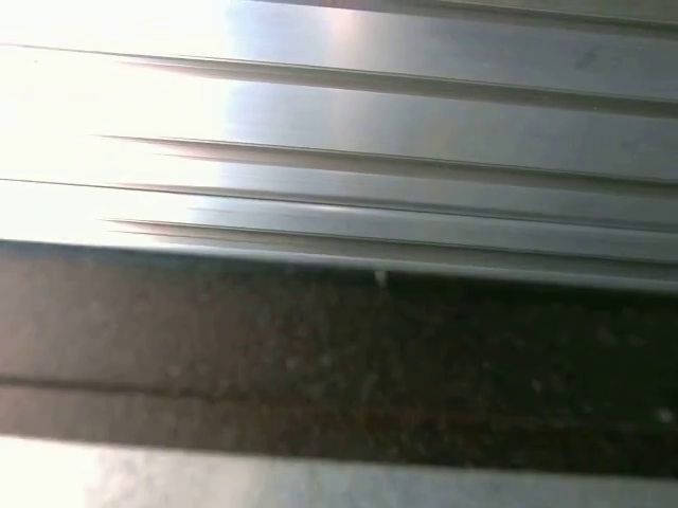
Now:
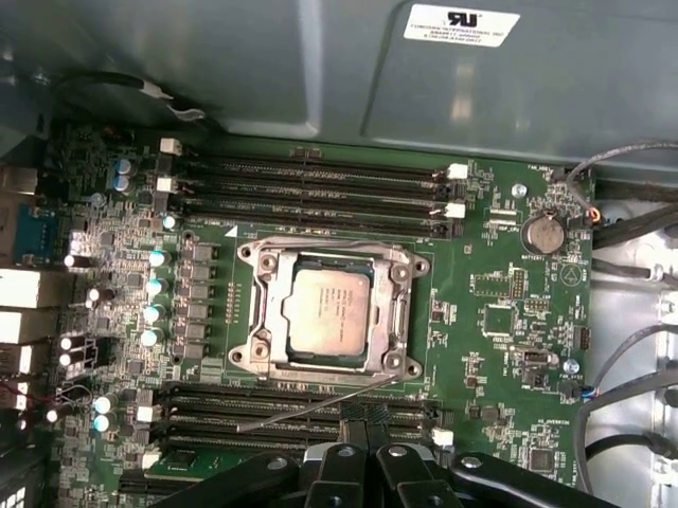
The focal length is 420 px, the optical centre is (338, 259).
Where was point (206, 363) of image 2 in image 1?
out of view
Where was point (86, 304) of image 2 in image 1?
out of view
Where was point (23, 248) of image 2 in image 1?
out of view
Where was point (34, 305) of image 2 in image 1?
out of view
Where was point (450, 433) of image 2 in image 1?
out of view
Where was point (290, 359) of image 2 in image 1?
out of view
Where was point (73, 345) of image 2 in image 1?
out of view
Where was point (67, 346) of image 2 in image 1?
out of view
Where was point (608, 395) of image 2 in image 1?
out of view
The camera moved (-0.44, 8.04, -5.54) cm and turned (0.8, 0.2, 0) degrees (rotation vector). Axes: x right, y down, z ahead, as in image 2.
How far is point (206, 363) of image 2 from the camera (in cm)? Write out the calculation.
Match in image 1: out of view, so can't triangulate
Depth by eye ≈ 22.2 cm
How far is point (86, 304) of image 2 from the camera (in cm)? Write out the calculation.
Match in image 1: out of view, so can't triangulate
Depth by eye ≈ 21.8 cm
